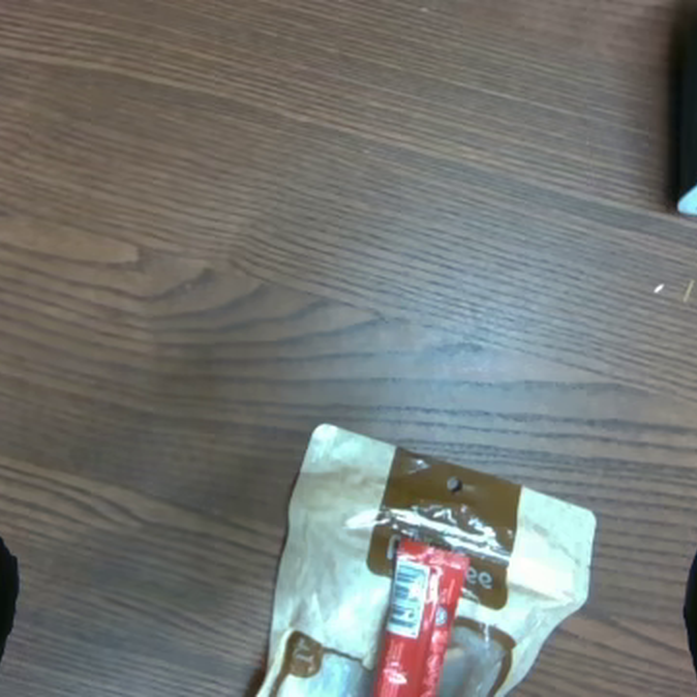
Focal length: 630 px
1. Give the horizontal offset in the image from the fingertips to the PanTree snack pouch seen at (380, 496).
right: 0.020 meters
2. In the wrist camera, up or down from the end effector centerline, how far is the white barcode label?
(1) up: 0.164 meters (2) down: 0.164 meters
2
3. Do I correct left or right to get aligned with the white barcode label?
(1) left (2) right
2
4. What is the distance between the camera and the PanTree snack pouch seen at (380, 496)?
(1) 0.324 meters (2) 0.183 meters
1
